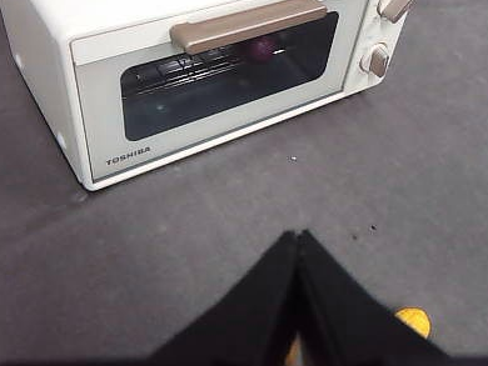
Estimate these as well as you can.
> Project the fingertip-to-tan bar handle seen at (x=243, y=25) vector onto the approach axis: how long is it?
345 millimeters.
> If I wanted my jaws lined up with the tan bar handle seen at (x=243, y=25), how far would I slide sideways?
43 millimeters left.
